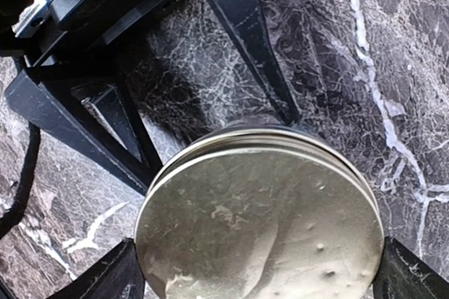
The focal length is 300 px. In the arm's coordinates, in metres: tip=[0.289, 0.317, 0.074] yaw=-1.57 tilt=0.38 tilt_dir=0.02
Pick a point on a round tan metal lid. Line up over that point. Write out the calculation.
Round tan metal lid: at (261, 228)
Going straight down, the gripper lands at: (257, 258)
Offset right in the picture ≈ 0.002 m
Offset up in the picture ≈ 0.016 m
Picture right, in the arm's axes = (cos(yaw), sin(yaw)) = (cos(-1.57), sin(-1.57)) = (0.001, -1.000)
Picture up, in the arm's axes = (-sin(yaw), cos(yaw)) = (1.000, 0.001)
Move = offset right × picture right + offset up × picture up = 0.002 × (0.001, -1.000) + 0.016 × (1.000, 0.001) = (0.016, -0.002) m
Target = tip + move = (0.289, 0.317) + (0.016, -0.002) = (0.305, 0.315) m
Distance to move = √(0.016² + (-0.002)²) = 0.016 m
Lined up to begin with (within 0.02 m)? 0.016 < 0.02, so yes
